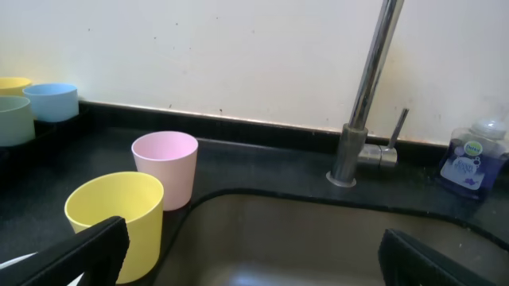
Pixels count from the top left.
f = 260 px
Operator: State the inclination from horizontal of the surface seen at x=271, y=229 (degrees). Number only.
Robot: 85
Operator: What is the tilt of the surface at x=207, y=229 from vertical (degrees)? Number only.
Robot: 13
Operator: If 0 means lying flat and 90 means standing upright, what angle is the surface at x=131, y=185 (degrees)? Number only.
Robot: 75
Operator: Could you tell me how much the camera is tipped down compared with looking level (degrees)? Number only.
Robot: 26
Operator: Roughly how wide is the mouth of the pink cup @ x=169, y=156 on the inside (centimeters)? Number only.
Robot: 6.8
